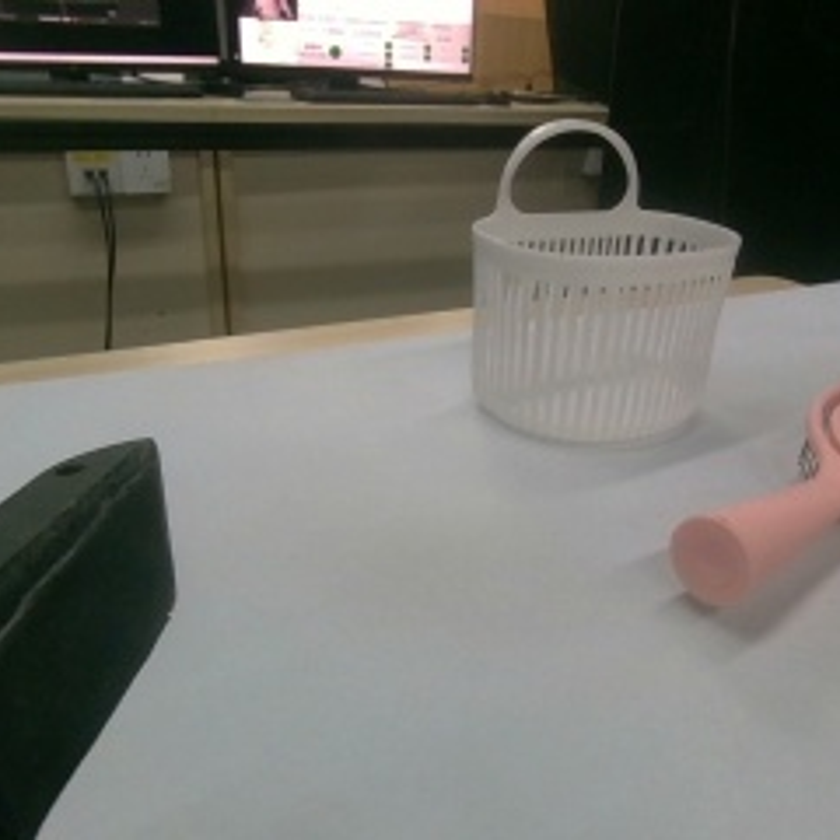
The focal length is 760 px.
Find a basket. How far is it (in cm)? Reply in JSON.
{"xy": [600, 285], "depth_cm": 32.6}
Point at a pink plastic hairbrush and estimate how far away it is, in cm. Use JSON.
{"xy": [736, 544], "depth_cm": 23.9}
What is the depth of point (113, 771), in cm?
19.3
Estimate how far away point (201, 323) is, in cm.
150.7
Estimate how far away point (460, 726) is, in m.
0.212
